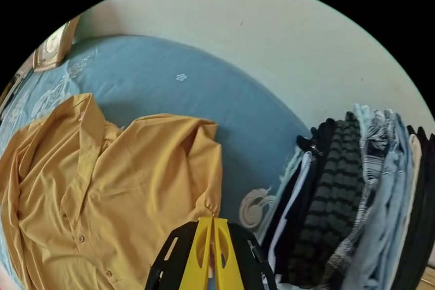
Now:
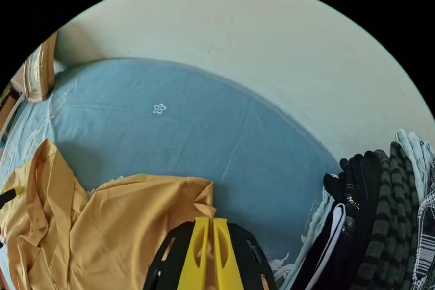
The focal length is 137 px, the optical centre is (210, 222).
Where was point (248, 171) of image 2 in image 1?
[242, 124]
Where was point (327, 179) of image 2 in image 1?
[299, 139]
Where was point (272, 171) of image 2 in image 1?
[258, 127]
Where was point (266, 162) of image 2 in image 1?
[254, 121]
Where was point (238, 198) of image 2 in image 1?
[235, 140]
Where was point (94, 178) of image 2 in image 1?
[124, 118]
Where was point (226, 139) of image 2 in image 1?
[228, 103]
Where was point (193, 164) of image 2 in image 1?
[206, 114]
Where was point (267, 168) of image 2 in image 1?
[254, 124]
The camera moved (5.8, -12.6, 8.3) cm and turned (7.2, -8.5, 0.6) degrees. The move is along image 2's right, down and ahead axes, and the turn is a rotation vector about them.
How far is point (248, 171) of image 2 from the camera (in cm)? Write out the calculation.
Match in image 1: (242, 124)
Lens distortion: too large to triangulate
Estimated depth ≈ 23.2 cm
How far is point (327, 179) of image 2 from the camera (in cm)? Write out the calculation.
Match in image 1: (299, 139)
Lens distortion: too large to triangulate
Estimated depth ≈ 23.2 cm
